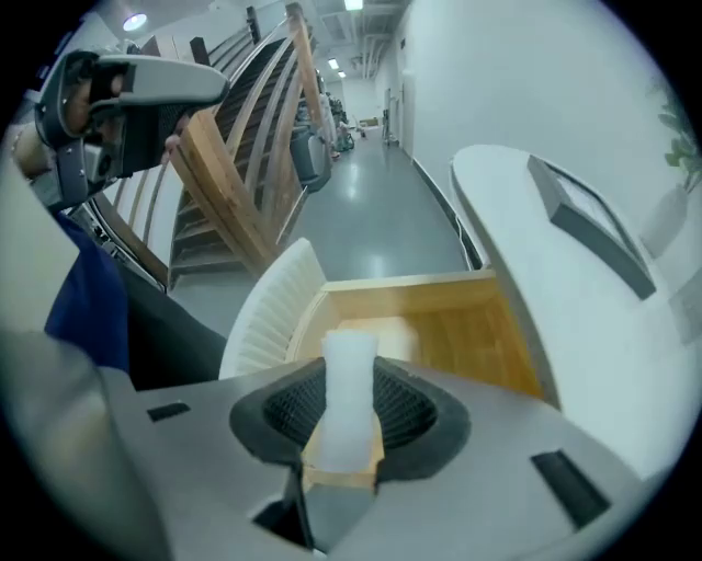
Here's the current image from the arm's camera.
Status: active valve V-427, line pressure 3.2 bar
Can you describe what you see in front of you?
A gripper holds a white object above an open wooden drawer with a white front, with a staircase and a long hallway behind it and a person holding another gripper device on the left.
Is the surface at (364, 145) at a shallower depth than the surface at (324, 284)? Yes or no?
No.
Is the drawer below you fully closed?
No, the drawer is open.
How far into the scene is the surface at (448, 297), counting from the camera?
22.5cm from the camera.
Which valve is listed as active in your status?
Valve V-427
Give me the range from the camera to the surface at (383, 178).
Roughly 177.3cm.
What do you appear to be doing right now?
I seem to be putting a white object into a drawer or taking it out.
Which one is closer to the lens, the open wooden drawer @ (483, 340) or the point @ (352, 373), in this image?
The point @ (352, 373), it seems.
